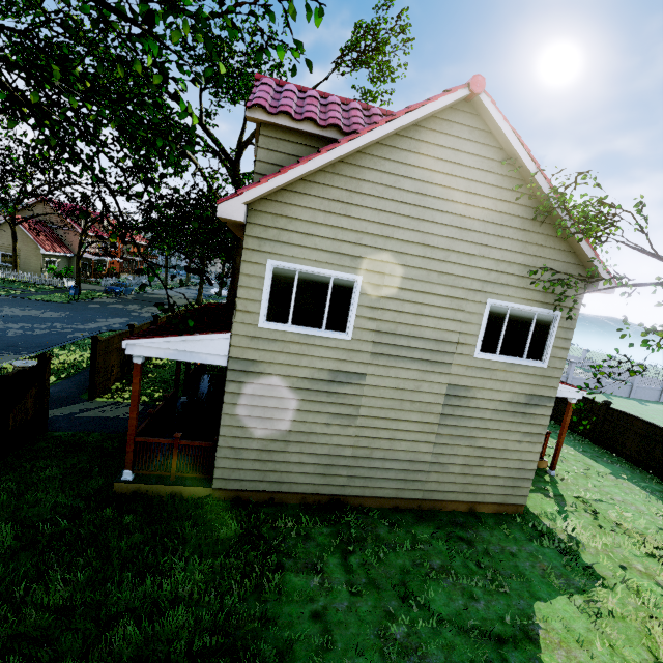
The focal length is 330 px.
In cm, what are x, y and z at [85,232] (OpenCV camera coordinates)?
(-2554, -1027, 3441)

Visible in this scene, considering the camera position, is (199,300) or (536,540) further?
(199,300)

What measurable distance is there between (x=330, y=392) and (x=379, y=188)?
14.6 ft

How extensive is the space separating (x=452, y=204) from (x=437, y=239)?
789 mm

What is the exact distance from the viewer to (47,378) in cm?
877

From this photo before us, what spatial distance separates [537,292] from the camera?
779cm

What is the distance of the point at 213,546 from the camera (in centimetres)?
607

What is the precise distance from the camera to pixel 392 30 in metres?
17.8

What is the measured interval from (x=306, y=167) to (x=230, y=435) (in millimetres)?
5699

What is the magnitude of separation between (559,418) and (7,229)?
175 ft

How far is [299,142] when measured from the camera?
22.4 ft

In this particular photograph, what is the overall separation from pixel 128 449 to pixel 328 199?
669 centimetres

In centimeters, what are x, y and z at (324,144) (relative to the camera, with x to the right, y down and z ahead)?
(-14, -390, 692)

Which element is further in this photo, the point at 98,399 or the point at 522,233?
the point at 98,399

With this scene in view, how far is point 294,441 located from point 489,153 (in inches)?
297

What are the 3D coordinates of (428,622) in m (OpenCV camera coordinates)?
(1.59, 4.77, 5.45)

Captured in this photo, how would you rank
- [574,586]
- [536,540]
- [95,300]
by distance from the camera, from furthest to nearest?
1. [95,300]
2. [536,540]
3. [574,586]

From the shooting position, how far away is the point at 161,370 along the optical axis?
1466cm

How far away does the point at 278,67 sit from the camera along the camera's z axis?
16.3 metres

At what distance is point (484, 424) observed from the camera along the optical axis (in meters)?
8.16

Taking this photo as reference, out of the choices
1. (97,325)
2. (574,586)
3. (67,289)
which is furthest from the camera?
(67,289)

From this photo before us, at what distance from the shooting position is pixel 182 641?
444cm

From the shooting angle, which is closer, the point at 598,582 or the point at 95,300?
the point at 598,582
